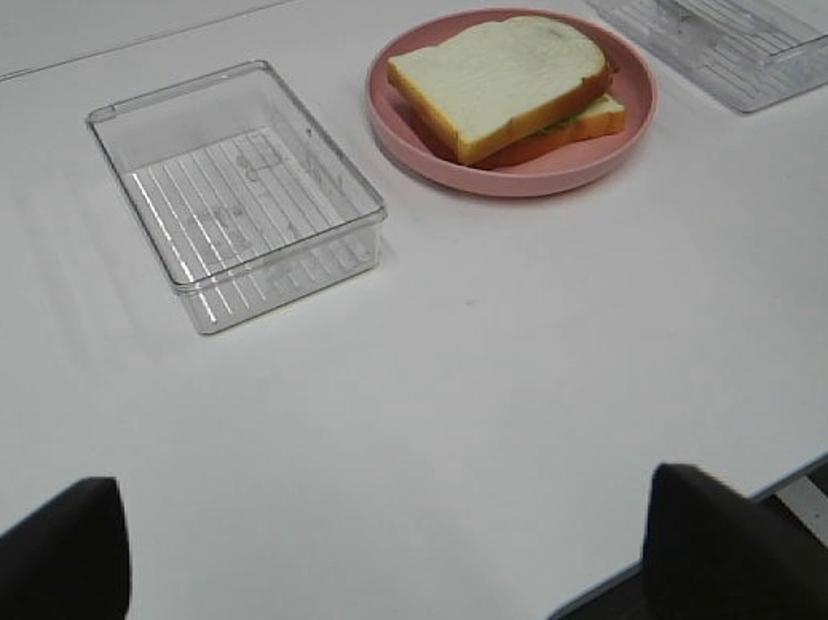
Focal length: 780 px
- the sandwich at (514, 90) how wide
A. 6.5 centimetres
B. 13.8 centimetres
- B
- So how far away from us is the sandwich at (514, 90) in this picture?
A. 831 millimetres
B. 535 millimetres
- B
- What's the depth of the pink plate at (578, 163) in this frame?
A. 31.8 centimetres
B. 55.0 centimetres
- B
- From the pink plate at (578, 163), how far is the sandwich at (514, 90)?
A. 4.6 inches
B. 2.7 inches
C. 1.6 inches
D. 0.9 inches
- B
